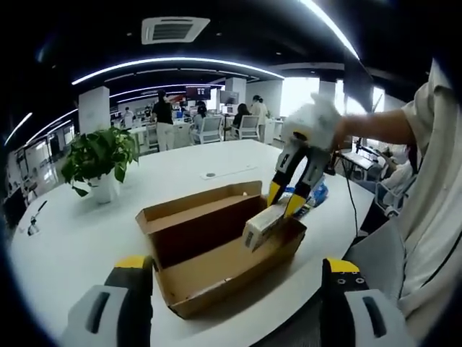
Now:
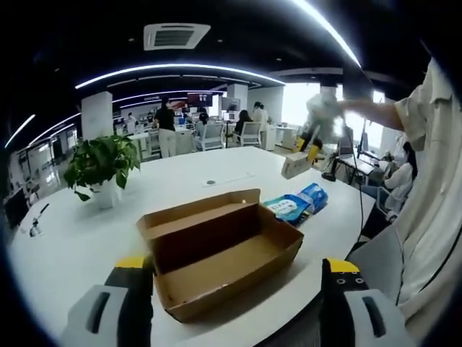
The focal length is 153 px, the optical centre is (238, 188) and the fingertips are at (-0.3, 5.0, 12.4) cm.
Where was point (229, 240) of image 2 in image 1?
[231, 233]
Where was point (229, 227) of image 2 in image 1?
[231, 219]
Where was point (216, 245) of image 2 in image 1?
[217, 238]
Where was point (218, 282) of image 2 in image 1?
[221, 276]
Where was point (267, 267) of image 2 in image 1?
[269, 260]
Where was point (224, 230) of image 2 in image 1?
[225, 223]
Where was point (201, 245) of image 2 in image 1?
[202, 238]
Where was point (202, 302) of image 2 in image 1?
[205, 298]
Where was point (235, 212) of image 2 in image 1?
[236, 204]
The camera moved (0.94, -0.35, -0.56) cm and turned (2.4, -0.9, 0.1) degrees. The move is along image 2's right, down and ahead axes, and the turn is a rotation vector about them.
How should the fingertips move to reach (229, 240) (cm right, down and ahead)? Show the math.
In image 1: (231, 233)
Lens distortion: small
Corrected for the turn = (231, 233) rotated by (-2.4, 0.9, -0.1) degrees = (233, 240)
Parallax in x = 233 - 229 = 4 px, too small to triangulate
Depth ≈ 38.0 cm
Right of the camera ≈ -2.2 cm
Down from the camera ≈ 13.3 cm
Offset = (right, down, depth) - fingertips = (-2.2, 13.3, 38.0) - (-0.3, 5.0, 12.4) = (-1.9, 8.3, 25.6) cm
Would closing now pinch that exact spot? no
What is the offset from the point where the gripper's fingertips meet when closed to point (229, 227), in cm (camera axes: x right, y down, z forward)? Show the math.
In image 1: (231, 219)
Lens distortion: small
Corrected for the turn = (231, 219) rotated by (-2.4, 0.9, -0.1) degrees = (233, 226)
Parallax in x = 233 - 229 = 4 px, too small to triangulate
Depth ≈ 36.7 cm
Right of the camera = (x - centre x) × depth / focal length = (229 - 238) × 36.7 / 153 = -2.2 cm
Down from the camera = (y - centre y) × depth / focal length = (227 - 188) × 36.7 / 153 = 9.4 cm
Offset = (right, down, depth) - fingertips = (-2.2, 9.4, 36.7) - (-0.3, 5.0, 12.4) = (-1.9, 4.4, 24.3) cm
Would closing now pinch that exact spot? no
